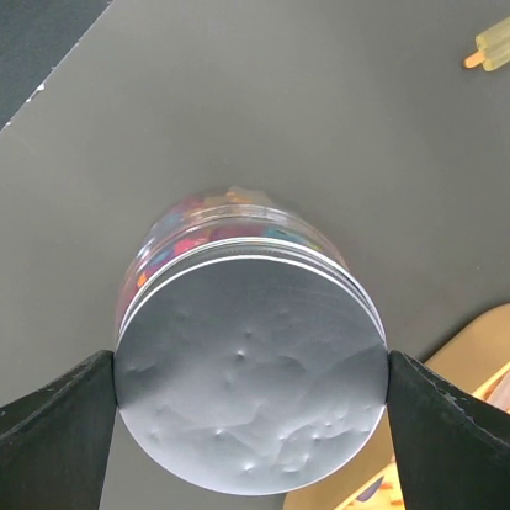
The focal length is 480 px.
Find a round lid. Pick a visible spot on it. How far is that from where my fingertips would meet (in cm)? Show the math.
Where the fingertips would meet: pixel (255, 365), depth: about 14.9 cm
Round lid: pixel (251, 360), depth: about 13.4 cm
Ahead = object depth - fingertip depth = 13.4 - 14.9 = -1.5 cm
Right of the fingertips: about -0.1 cm
Down from the fingertips: about -0.3 cm
Distance = sqrt(ahead^2 + right^2 + down^2) = sqrt((-1.5)^2 + (-0.1)^2 + (-0.3)^2) = 1.5 cm
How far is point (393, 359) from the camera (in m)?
0.14
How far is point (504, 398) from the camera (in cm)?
24.4
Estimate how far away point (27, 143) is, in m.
0.18
